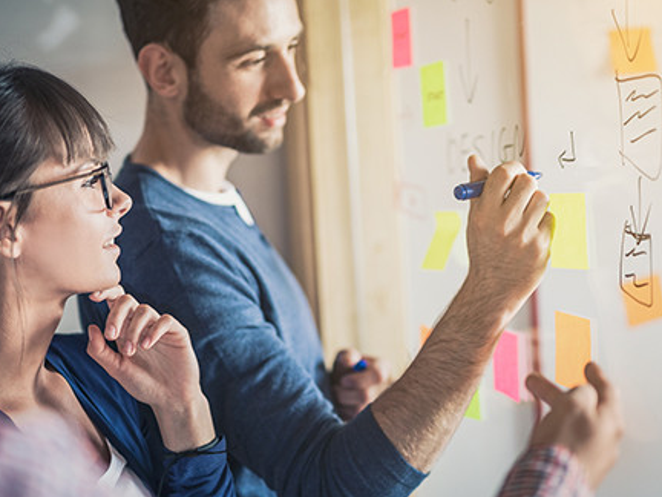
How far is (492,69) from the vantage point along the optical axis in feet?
3.51

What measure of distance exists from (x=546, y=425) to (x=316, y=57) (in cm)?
92

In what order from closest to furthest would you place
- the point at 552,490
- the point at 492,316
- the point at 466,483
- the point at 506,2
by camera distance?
the point at 552,490 → the point at 492,316 → the point at 506,2 → the point at 466,483

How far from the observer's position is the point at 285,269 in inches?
49.2

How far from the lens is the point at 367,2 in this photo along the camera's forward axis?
4.48 ft

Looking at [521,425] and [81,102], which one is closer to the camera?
[81,102]

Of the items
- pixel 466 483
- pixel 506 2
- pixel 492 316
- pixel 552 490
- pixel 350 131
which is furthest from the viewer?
pixel 350 131

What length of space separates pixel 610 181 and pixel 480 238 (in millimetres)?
192

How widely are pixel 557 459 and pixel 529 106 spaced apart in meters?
0.50

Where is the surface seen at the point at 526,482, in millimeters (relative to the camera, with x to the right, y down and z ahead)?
(189, 226, 696)

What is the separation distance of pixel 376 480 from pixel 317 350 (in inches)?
15.9

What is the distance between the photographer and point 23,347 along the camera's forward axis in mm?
884

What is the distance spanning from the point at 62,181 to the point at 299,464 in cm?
45

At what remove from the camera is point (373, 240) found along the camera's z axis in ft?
4.77

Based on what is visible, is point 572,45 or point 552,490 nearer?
point 552,490

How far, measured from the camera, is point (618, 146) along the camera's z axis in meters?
0.88

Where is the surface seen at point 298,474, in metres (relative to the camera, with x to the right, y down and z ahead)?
(-0.04, 0.29, 0.93)

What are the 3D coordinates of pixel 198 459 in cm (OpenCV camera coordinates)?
(-17, 27, 92)

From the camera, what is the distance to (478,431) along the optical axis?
1161 millimetres

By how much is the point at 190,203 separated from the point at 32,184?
291 millimetres

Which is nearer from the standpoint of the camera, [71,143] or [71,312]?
[71,143]

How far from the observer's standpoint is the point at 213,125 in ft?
3.62

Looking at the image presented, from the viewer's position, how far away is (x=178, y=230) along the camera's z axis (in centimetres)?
104
